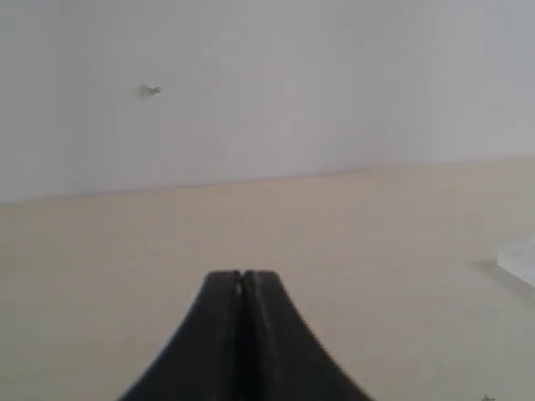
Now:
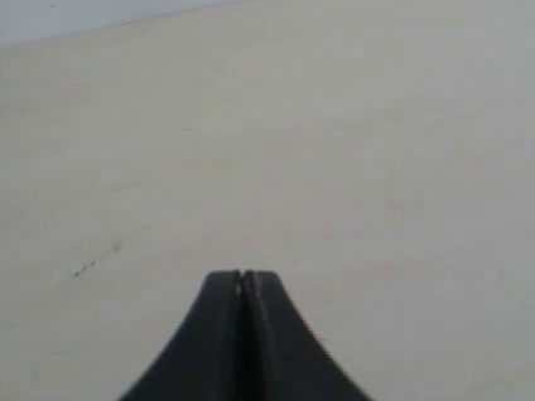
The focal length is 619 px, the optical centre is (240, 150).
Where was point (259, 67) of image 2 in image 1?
[190, 259]
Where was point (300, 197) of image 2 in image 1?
out of view
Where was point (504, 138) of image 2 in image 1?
[410, 355]
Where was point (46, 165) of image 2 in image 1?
out of view
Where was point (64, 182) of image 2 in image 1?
out of view
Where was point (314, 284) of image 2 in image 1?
out of view
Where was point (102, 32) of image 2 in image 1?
[41, 206]
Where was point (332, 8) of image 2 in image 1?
[262, 206]
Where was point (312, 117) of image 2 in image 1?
hidden
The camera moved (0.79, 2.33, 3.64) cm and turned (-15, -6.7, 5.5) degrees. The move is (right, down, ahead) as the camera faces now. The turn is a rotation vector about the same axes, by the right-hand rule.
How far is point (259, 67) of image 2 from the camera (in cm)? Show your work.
Same point in image 1: (190, 259)
Lens distortion: small
Without the rotation = (190, 259) rotated by (15, 6.7, -5.5) degrees = (266, 96)
Shift in y = 96 - 67 = 29 px
Pixels from centre = 96 - 150 = -54 px
Depth = (focal length · move down - pixels from centre · move ahead) / shift = (619 · 2.33 - (-54) · 3.64) / 29 = (1442.27 - (-196.56)) / 29 = 1638.83 / 29 = 56.5 cm
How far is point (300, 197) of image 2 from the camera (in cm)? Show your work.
Same point in image 1: out of view, so can't triangulate
Depth ≈ 40.9 cm
